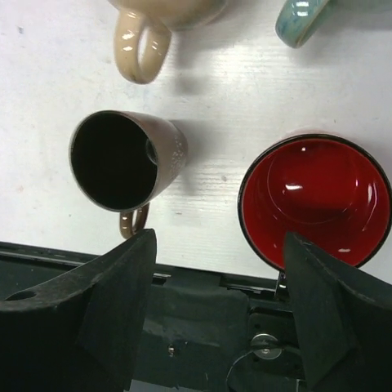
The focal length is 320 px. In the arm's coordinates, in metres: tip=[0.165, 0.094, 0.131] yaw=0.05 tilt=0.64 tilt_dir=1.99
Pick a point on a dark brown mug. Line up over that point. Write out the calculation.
Dark brown mug: at (125, 162)
Going straight down, the gripper lands at: (240, 204)
Gap right in the image ≈ -0.107 m
Gap up in the image ≈ 0.011 m
Image right, in the arm's axes = (cos(yaw), sin(yaw)) = (cos(0.05), sin(0.05)) = (0.999, 0.050)
Image up, in the arm's axes = (-sin(yaw), cos(yaw)) = (-0.050, 0.999)
Move = gap right × image right + gap up × image up = -0.107 × (0.999, 0.050) + 0.011 × (-0.050, 0.999) = (-0.107, 0.006) m
Target = tip + move = (0.165, 0.094) + (-0.107, 0.006) = (0.058, 0.100) m
Length of the move = √((-0.107)² + 0.006²) = 0.107 m
Lined up before the move (within 0.02 m)? 0.107 ≥ 0.02, so no
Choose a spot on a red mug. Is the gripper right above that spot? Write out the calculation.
Red mug: at (315, 202)
Going straight down, the gripper lands at: (240, 204)
Gap right in the image ≈ 0.046 m
Gap up in the image ≈ -0.019 m
Image right, in the arm's axes = (cos(yaw), sin(yaw)) = (cos(0.05), sin(0.05)) = (0.999, 0.050)
Image up, in the arm's axes = (-sin(yaw), cos(yaw)) = (-0.050, 0.999)
Move = gap right × image right + gap up × image up = 0.046 × (0.999, 0.050) + (-0.019) × (-0.050, 0.999) = (0.047, -0.017) m
Target = tip + move = (0.165, 0.094) + (0.047, -0.017) = (0.212, 0.077) m
Length of the move = √(0.047² + (-0.017)²) = 0.050 m
Lined up (within 0.02 m)? 0.050 ≥ 0.02, so no
